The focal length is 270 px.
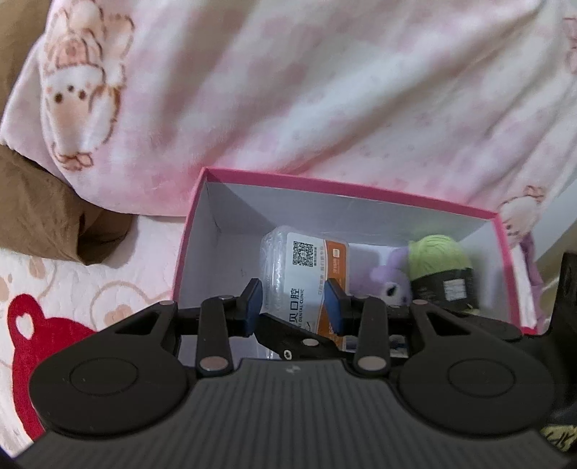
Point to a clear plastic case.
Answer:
(306, 259)

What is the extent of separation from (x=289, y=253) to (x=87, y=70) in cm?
19.2

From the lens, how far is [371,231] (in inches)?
10.31

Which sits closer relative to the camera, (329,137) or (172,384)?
(172,384)

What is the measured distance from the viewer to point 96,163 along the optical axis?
6.75 inches

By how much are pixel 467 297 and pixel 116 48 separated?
34.8 cm

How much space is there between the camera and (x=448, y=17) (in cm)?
12.6

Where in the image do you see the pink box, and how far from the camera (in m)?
(324, 184), 0.199 m

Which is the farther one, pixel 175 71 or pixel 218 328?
pixel 175 71

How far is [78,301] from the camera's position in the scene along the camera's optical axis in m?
0.21

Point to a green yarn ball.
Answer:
[440, 259]

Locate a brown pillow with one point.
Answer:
(39, 216)

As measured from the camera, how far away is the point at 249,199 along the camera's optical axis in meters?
0.22

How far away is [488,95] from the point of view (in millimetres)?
164

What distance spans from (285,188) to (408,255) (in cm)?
14.5

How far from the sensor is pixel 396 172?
0.23 metres

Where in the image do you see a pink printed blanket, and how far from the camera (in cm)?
[288,90], 17.1 cm

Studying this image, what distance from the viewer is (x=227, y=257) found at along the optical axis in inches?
10.54

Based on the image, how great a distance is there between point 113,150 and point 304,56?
15.6 centimetres

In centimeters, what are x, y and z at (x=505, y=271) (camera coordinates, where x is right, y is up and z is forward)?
(21.0, -4.8, 19.9)

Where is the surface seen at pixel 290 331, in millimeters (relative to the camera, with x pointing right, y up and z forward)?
(0, -50, 117)

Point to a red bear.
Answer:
(43, 335)

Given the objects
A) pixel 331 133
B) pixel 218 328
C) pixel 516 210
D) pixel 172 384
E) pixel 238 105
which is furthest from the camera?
pixel 516 210
